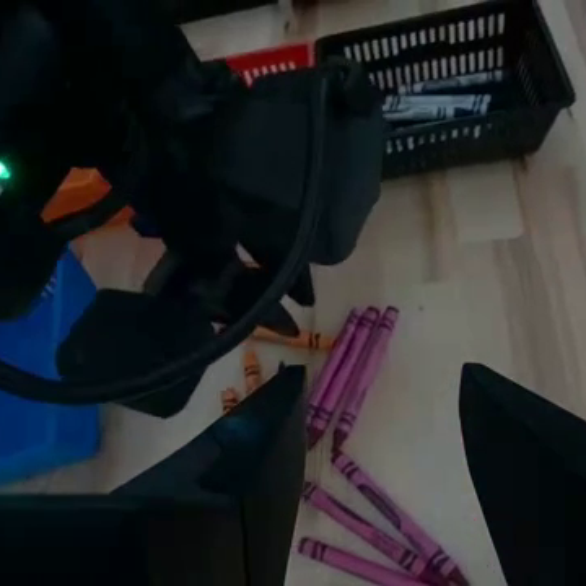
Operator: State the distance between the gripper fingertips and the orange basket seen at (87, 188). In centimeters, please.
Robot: 32.7 centimeters
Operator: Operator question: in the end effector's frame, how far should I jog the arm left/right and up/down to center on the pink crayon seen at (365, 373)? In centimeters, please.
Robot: 0.6 centimeters right, 9.3 centimeters down
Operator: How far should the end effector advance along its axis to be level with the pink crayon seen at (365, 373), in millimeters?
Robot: 171 millimeters
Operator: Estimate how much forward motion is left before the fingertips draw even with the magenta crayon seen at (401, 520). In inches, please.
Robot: 4.3 inches
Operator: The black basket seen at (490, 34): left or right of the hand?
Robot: right
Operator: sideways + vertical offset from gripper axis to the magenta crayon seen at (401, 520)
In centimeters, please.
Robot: 2.2 centimeters right, 14.1 centimeters down
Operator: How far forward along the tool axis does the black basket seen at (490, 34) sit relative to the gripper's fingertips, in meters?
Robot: 0.324 meters
